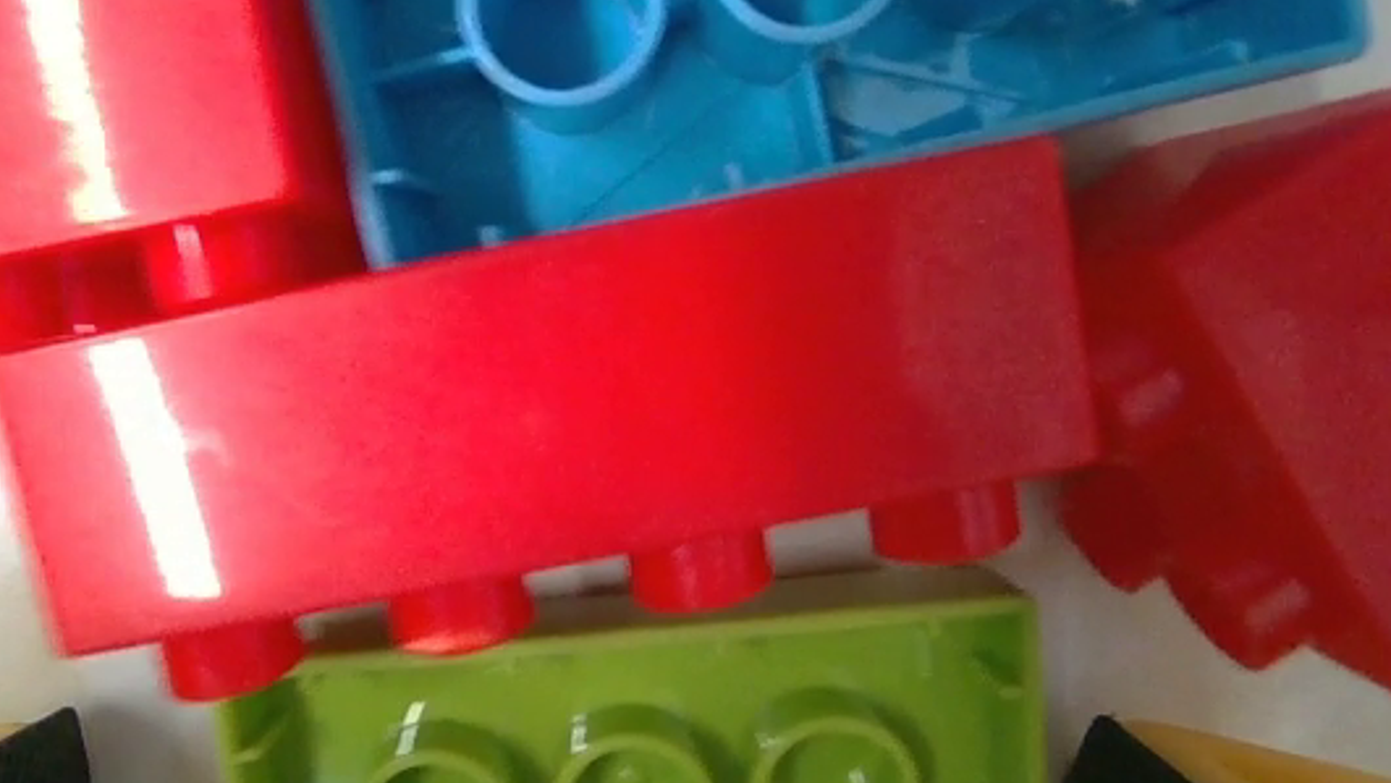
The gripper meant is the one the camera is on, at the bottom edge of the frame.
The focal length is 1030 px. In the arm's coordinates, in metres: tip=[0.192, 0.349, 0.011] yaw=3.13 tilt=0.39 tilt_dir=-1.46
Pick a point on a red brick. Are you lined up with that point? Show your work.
Red brick: pixel (540, 415)
Spot straight below the gripper: (573, 777)
Offset right in the picture: about -0.001 m
Offset up in the picture: about 0.036 m
Picture right, in the arm's axes = (cos(yaw), sin(yaw)) = (cos(3.13), sin(3.13)) = (-1.000, 0.012)
Picture up, in the arm's axes = (-sin(yaw), cos(yaw)) = (-0.012, -1.000)
Move = offset right * picture right + offset up * picture up = -0.001 * (-1.000, 0.012) + 0.036 * (-0.012, -1.000) = (0.001, -0.036) m
Target = tip + move = (0.192, 0.349) + (0.001, -0.036) = (0.193, 0.313) m
Length of the move = sqrt(0.001^2 + (-0.036)^2) = 0.036 m
Lined up (within 0.02 m)? 0.036 >= 0.02, so no
